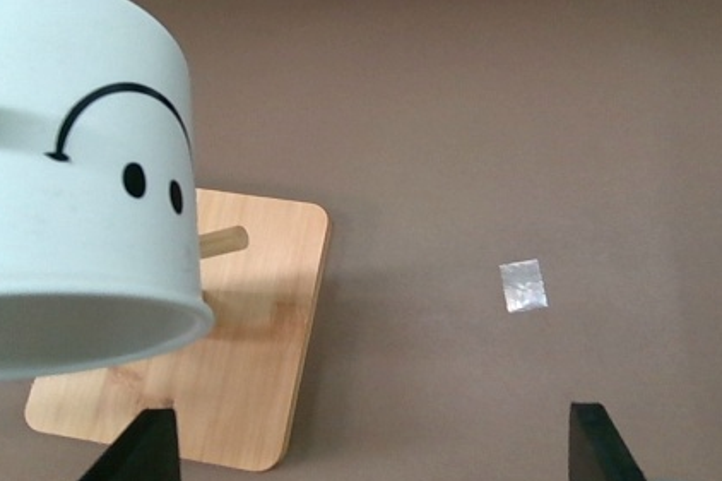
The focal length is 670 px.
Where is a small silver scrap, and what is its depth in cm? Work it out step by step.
Position in the image: (524, 286)
Opposite edges: (518, 262), (528, 309)
Apparent span = sqrt((528 - 518)**2 + (309 - 262)**2) = 48 px
Physical span ~ 2.9 cm
Distance from the camera = focal length * physical span / apparent span = 670 * 2.9 / 48 = 40.5 cm
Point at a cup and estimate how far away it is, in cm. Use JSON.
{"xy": [23, 180], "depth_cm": 14.4}
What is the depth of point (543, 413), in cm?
38.1
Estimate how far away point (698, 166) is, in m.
0.422
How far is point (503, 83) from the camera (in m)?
0.453
